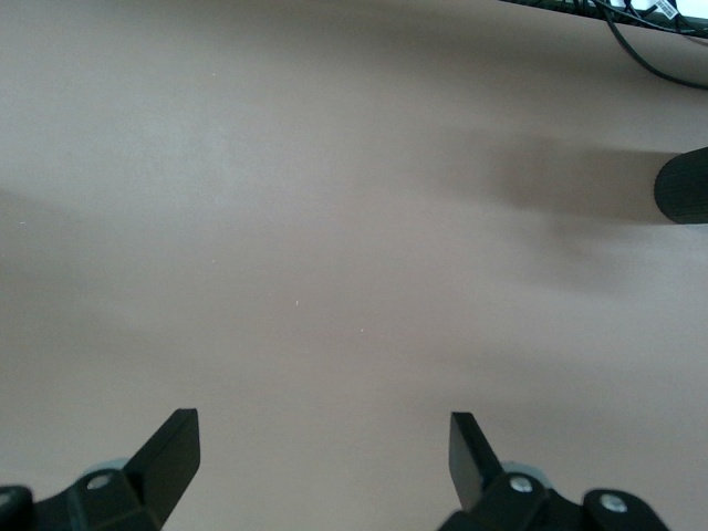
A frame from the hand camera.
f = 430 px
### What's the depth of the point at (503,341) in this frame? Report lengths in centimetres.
Around 59.7 cm.

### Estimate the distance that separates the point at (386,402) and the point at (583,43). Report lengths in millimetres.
The distance is about 556 mm.

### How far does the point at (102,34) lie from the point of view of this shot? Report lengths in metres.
About 0.582 m from the camera.

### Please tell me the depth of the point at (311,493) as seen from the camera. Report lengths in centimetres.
It's 62.1 cm away.

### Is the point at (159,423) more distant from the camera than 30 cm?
Yes

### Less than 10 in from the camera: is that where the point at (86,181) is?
No

